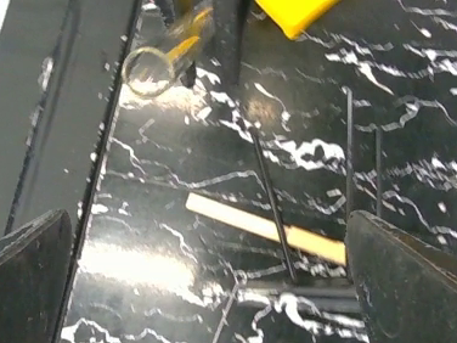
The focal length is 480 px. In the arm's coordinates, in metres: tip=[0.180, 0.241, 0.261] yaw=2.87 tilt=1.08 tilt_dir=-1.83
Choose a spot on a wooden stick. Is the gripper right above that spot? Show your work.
Wooden stick: at (331, 249)
Spot straight below the gripper: (222, 249)
Offset right in the image ≈ 0.086 m
Offset up in the image ≈ -0.003 m
Image right, in the arm's axes = (cos(yaw), sin(yaw)) = (cos(2.87), sin(2.87)) = (-0.963, 0.268)
Image up, in the arm's axes = (-sin(yaw), cos(yaw)) = (-0.268, -0.963)
Move = offset right * image right + offset up * image up = 0.086 * (-0.963, 0.268) + (-0.003) * (-0.268, -0.963) = (-0.082, 0.026) m
New position = tip + move = (0.180, 0.241) + (-0.082, 0.026) = (0.098, 0.267) m
Distance to move = sqrt((-0.082)^2 + 0.026^2) = 0.086 m
Lined up (within 0.02 m)? 0.086 >= 0.02, so no
